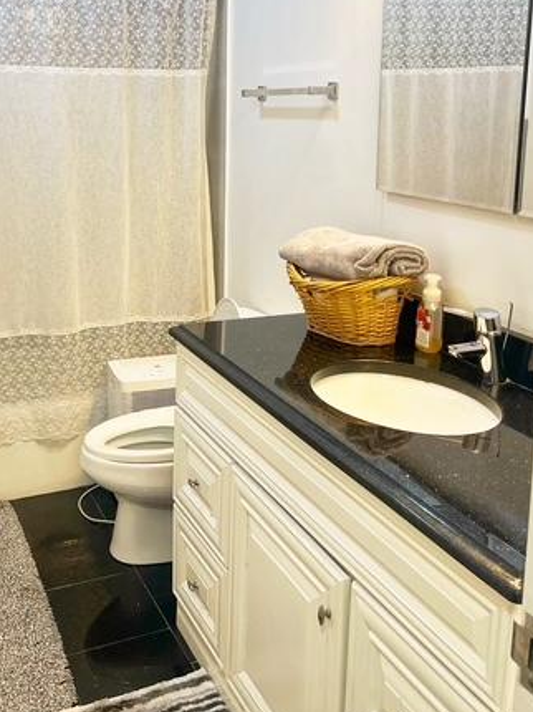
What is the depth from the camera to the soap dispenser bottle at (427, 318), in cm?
174.1
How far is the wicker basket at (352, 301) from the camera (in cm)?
177.9
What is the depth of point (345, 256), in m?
1.788
